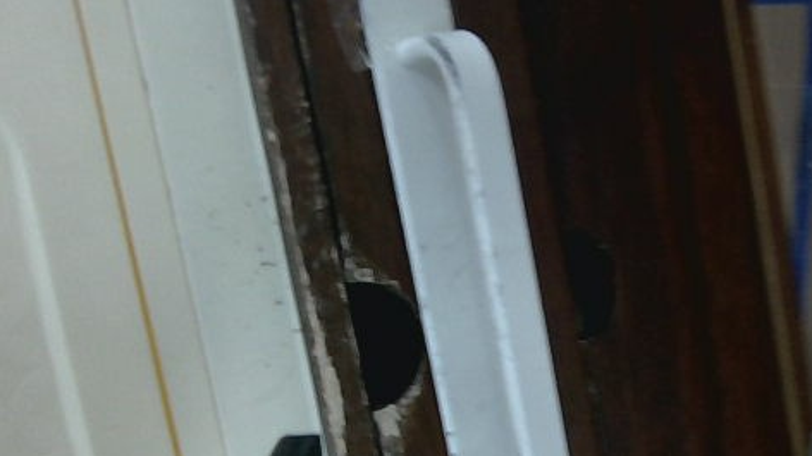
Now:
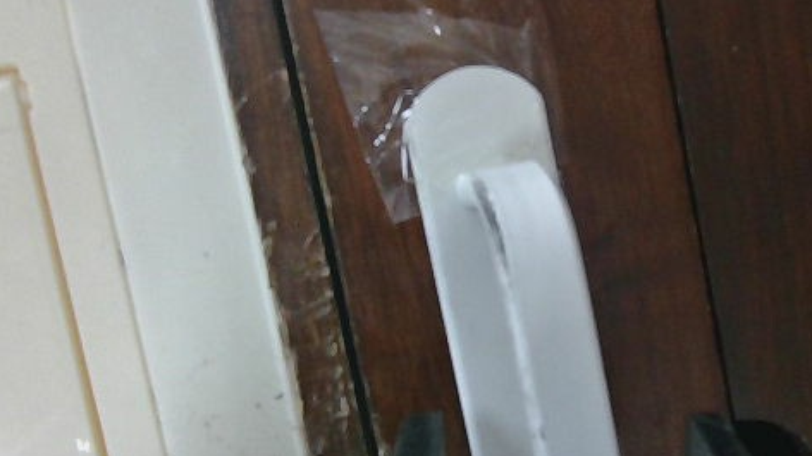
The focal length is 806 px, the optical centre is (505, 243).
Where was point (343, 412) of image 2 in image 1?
[318, 206]
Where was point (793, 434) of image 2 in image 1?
[597, 241]
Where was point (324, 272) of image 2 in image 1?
[304, 104]
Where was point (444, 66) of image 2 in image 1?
out of view
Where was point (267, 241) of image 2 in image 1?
[263, 79]
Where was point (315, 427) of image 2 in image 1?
[300, 216]
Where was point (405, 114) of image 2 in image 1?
out of view
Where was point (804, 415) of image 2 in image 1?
[602, 229]
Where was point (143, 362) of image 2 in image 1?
[161, 165]
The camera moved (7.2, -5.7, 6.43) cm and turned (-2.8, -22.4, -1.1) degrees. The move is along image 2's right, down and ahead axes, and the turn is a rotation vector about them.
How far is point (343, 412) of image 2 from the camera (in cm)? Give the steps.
In image 1: (318, 206)
Lens distortion: small
Without the rotation = (318, 206) rotated by (2.8, 22.4, 1.1) degrees = (639, 166)
Disparity in x = 639 - 343 = 296 px
Pixels from centre = 639 - 505 = 134 px
Depth = (focal length * move right - pixels from centre * move ahead) / disparity = (806 * 7.2 - 134 * 6.43) / 296 = (5803.2 - 861.62) / 296 = 4941.58 / 296 = 16.7 cm
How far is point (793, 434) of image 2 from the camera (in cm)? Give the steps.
In image 1: (597, 241)
Lens distortion: small
Without the rotation = (597, 241) rotated by (2.8, 22.4, 1.1) degrees = (951, 203)
Disparity in y = 203 - 434 = -231 px
Pixels from centre = 203 - 243 = -40 px
Depth = (focal length * move down - pixels from centre * move ahead) / disparity = (806 * (-5.7) - (-40) * 6.43) / (-231) = (-4594.2 - (-257.2)) / (-231) = -4337 / (-231) = 18.8 cm
